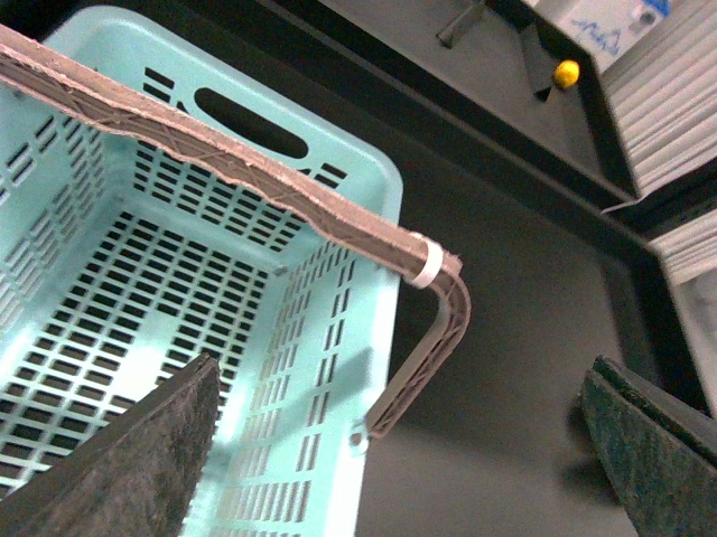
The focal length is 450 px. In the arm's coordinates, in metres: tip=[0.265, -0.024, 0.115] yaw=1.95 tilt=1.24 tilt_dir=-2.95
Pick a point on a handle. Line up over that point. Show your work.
Handle: at (91, 97)
Spot straight below the gripper: below the image
Gap right in the image ≈ -0.099 m
Gap up in the image ≈ 0.111 m
Image right, in the arm's axes = (cos(yaw), sin(yaw)) = (cos(1.95), sin(1.95)) = (-0.370, 0.929)
Image up, in the arm's axes = (-sin(yaw), cos(yaw)) = (-0.929, -0.370)
Move = gap right · image right + gap up · image up = -0.099 · (-0.370, 0.929) + 0.111 · (-0.929, -0.370) = (-0.066, -0.133) m
New position = tip + move = (0.265, -0.024) + (-0.066, -0.133) = (0.199, -0.157) m
Length of the move = √((-0.066)² + (-0.133)²) = 0.148 m
Lined up to begin with (within 0.02 m)? 0.148 ≥ 0.02, so no
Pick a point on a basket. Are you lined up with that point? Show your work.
Basket: at (142, 263)
Spot straight below the gripper: below the image
Gap right in the image ≈ -0.075 m
Gap up in the image ≈ 0.242 m
Image right, in the arm's axes = (cos(yaw), sin(yaw)) = (cos(1.95), sin(1.95)) = (-0.370, 0.929)
Image up, in the arm's axes = (-sin(yaw), cos(yaw)) = (-0.929, -0.370)
Move = gap right · image right + gap up · image up = -0.075 · (-0.370, 0.929) + 0.242 · (-0.929, -0.370) = (-0.197, -0.159) m
New position = tip + move = (0.265, -0.024) + (-0.197, -0.159) = (0.068, -0.183) m
Length of the move = √((-0.197)² + (-0.159)²) = 0.253 m
Lined up (within 0.02 m)? 0.253 ≥ 0.02, so no
